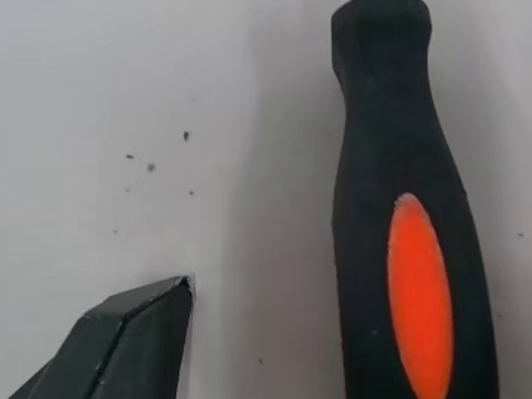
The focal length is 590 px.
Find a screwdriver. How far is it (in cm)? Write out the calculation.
Location: (419, 347)
Opposite edges: (333, 217), (468, 206)
Span in pixels = sqrt((468 - 333)^2 + (217 - 206)^2) = 135 px
Real span ≈ 2.1 cm
Distance = focal length * real span / span in pixels = 590 * 2.1 / 135 = 9.2 cm
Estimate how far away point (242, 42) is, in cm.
11.8
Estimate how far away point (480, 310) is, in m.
0.088
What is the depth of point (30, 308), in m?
0.104
